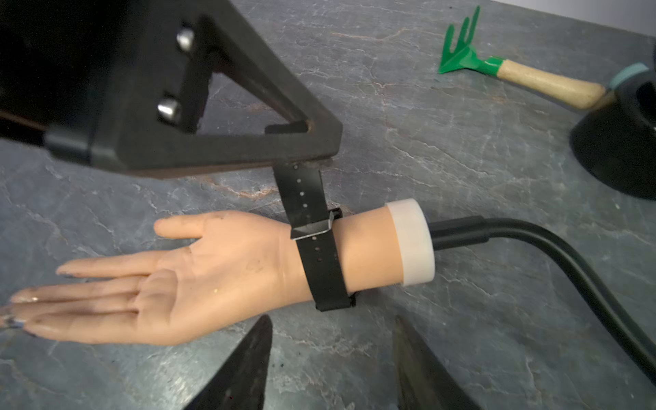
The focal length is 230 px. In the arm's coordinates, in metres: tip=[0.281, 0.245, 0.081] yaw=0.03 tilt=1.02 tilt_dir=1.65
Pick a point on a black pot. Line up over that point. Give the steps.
Black pot: at (600, 151)
Where the gripper would land: (336, 340)
Error right in the picture ≈ 0.219 m
Error up in the picture ≈ 0.127 m
Picture right, in the arm's axes = (cos(yaw), sin(yaw)) = (cos(0.03), sin(0.03)) = (1.000, 0.030)
Picture up, in the arm's axes = (-sin(yaw), cos(yaw)) = (-0.030, 1.000)
Move = error right × picture right + error up × picture up = 0.219 × (1.000, 0.030) + 0.127 × (-0.030, 1.000) = (0.215, 0.134) m
Target = tip + move = (0.281, 0.245) + (0.215, 0.134) = (0.496, 0.379) m
Distance to move = √(0.215² + 0.134²) = 0.253 m
Lined up before the move (within 0.02 m)? 0.253 ≥ 0.02, so no
